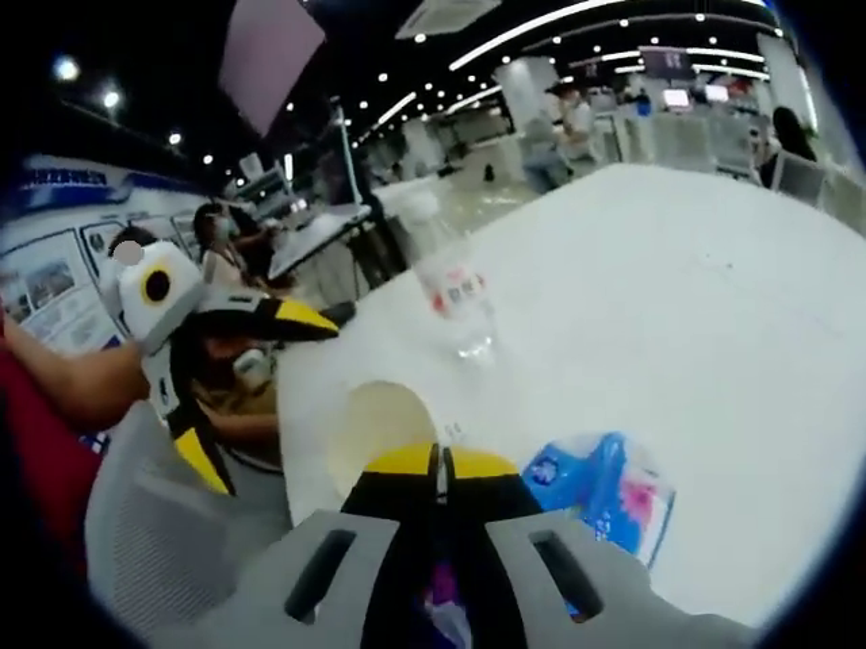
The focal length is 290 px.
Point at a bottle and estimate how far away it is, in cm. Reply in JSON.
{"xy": [452, 283], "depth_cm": 26.0}
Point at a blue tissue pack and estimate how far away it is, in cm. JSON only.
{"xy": [602, 479], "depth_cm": 11.1}
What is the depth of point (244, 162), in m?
3.16
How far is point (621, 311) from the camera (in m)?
0.27
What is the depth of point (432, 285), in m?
0.27
